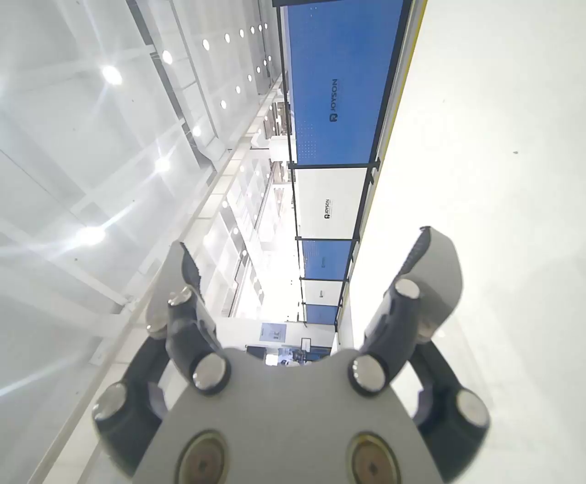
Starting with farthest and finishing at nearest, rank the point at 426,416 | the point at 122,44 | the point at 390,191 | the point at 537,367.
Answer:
1. the point at 122,44
2. the point at 390,191
3. the point at 537,367
4. the point at 426,416

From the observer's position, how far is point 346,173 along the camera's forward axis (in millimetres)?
2539

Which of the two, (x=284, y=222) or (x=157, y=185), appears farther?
(x=284, y=222)

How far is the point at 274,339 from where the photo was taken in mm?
4723

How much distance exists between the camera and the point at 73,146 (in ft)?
7.813

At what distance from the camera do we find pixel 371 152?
7.636 ft

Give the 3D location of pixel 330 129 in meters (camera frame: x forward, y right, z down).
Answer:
(2.238, 0.371, -1.090)

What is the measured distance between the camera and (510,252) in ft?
0.521

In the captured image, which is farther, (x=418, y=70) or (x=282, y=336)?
(x=282, y=336)

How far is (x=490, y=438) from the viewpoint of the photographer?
0.173 meters

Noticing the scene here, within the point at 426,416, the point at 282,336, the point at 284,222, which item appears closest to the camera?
the point at 426,416

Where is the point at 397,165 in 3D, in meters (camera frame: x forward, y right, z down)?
(0.367, 0.178, -0.115)

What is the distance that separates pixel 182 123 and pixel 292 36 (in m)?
3.104

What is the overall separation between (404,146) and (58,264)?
12.124 ft

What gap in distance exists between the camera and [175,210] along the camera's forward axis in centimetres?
407.1

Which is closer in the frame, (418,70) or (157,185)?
(418,70)

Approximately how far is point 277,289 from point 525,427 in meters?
5.803

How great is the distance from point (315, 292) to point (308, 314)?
805mm

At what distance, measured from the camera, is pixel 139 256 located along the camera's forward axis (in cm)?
345.1

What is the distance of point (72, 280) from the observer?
257.0cm

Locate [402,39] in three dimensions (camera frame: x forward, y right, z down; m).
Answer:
(1.696, 0.862, -1.572)

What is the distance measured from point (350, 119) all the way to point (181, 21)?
386.3 centimetres

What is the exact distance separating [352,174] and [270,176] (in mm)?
4015
